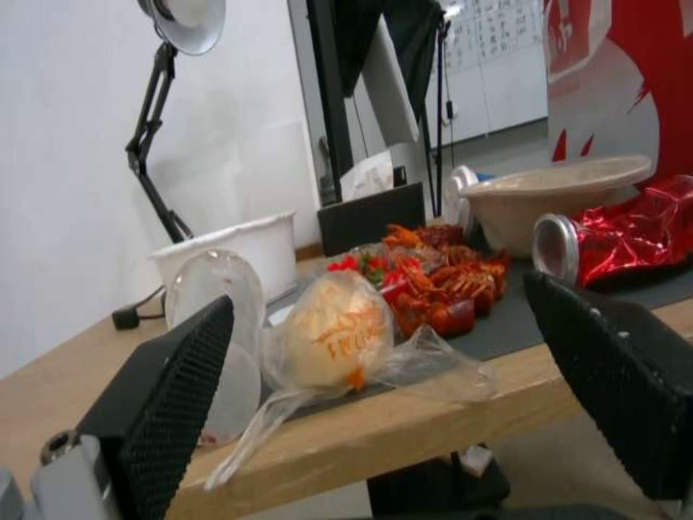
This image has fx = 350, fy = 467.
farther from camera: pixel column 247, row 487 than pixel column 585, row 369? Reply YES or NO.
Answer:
YES
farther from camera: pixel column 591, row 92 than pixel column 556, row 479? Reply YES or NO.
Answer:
NO
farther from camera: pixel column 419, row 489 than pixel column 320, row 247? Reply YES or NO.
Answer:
YES
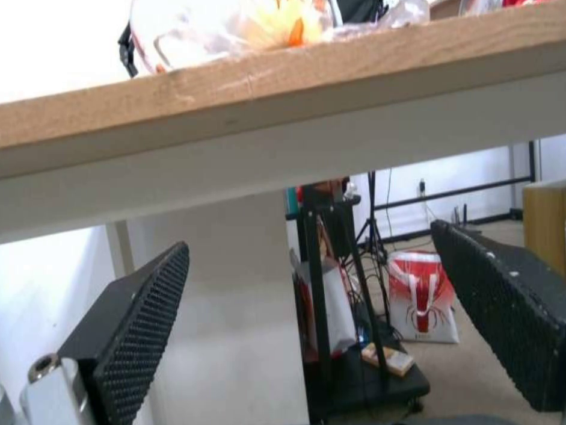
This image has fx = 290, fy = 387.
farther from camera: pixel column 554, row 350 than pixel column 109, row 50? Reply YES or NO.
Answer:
NO
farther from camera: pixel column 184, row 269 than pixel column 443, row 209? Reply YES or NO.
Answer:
NO
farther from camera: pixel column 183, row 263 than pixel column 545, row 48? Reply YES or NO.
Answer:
NO
